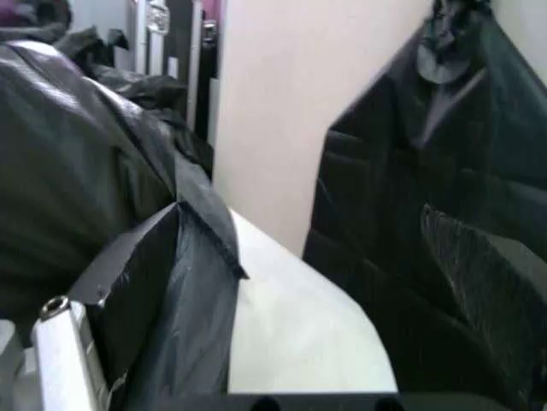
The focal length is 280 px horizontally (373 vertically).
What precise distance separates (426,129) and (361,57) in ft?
0.46

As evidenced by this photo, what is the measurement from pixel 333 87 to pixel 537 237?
0.30 m

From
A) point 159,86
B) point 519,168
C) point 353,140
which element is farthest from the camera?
point 159,86

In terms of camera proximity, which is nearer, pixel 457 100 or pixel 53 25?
pixel 457 100

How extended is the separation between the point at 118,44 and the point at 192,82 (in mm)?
301

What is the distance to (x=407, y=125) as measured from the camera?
0.33 m

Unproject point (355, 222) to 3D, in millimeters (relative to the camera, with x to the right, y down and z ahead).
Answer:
(119, 15, 387)

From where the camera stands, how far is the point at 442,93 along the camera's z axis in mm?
300

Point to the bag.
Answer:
(183, 283)

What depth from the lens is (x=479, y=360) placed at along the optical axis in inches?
10.51

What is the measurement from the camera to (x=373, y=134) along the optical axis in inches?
14.45

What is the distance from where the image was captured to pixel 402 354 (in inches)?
12.77

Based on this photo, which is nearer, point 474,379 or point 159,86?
point 474,379

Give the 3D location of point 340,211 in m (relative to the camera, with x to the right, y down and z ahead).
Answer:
(0.103, 0.004, 0.406)

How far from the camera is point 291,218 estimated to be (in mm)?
534

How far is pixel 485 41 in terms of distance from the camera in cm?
27.0

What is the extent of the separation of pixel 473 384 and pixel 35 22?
1.36 meters

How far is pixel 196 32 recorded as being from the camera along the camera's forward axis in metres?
1.16
